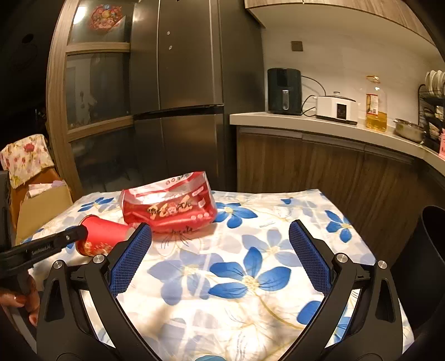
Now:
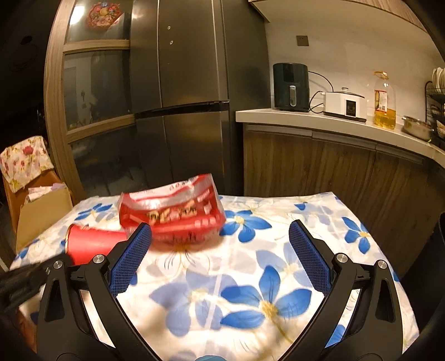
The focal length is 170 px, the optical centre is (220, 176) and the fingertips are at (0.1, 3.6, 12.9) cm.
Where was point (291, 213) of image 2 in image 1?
[277, 206]
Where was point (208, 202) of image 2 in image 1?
[202, 198]
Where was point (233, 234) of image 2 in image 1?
[222, 222]
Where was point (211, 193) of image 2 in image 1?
[205, 190]
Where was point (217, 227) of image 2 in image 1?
[210, 220]
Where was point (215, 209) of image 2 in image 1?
[209, 205]
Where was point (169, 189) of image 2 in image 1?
[166, 183]
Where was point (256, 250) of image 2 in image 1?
[242, 234]
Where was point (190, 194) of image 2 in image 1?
[186, 189]
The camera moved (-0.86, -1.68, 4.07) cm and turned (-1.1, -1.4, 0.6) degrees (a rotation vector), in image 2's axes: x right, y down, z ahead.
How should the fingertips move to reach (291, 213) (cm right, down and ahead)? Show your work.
Match in image 1: (277, 206)
Lens distortion: too large to triangulate
Depth by eye ≈ 32.4 cm
Right of the camera ≈ 14.7 cm
Down from the camera ≈ 7.6 cm
Offset = (right, down, depth) - fingertips = (14.7, 7.6, 32.4) - (0.1, 3.6, 12.9) = (14.6, 4.0, 19.5) cm
Would the fingertips close on that exact spot? no
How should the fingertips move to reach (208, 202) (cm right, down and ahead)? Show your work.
Match in image 1: (202, 198)
Lens distortion: small
Corrected for the turn = (202, 198) rotated by (1.1, 1.4, -0.6) degrees = (206, 195)
Parallax in y = 195 - 202 = -7 px, too small to triangulate
Depth by eye ≈ 22.4 cm
Right of the camera = (x - centre x) × depth / focal length = (208 - 220) × 22.4 / 170 = -1.6 cm
Down from the camera = (y - centre y) × depth / focal length = (202 - 176) × 22.4 / 170 = 3.4 cm
Offset = (right, down, depth) - fingertips = (-1.6, 3.4, 22.4) - (0.1, 3.6, 12.9) = (-1.7, -0.2, 9.5) cm
Would the fingertips close on that exact spot? no
